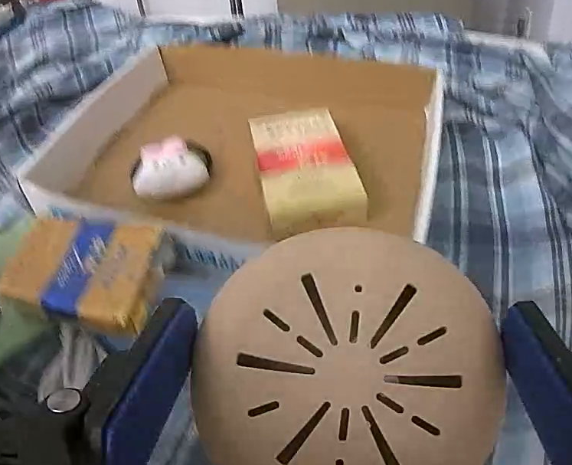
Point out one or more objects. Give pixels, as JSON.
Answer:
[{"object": "hair tie", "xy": [171, 171]}]

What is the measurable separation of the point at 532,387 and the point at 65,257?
21.1 cm

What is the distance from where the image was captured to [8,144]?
344mm

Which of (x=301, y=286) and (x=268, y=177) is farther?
(x=268, y=177)

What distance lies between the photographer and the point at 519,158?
28.6cm

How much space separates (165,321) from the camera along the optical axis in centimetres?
10.8

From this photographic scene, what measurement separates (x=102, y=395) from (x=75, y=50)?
1.552ft

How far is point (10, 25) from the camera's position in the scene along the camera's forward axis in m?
0.54

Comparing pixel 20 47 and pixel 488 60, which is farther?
pixel 20 47

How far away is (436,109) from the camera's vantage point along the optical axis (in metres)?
0.28

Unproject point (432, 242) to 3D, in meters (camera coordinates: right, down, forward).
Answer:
(0.083, 0.007, 0.259)

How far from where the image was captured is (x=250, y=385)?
0.354ft

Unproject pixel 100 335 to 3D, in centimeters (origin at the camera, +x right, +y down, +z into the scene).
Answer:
(-9.3, 5.3, 21.9)

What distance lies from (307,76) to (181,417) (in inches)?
10.14

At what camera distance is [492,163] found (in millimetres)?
297

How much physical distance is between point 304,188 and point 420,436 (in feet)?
0.59

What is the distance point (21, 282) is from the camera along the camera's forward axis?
21.2 cm

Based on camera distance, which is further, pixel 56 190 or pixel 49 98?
pixel 49 98
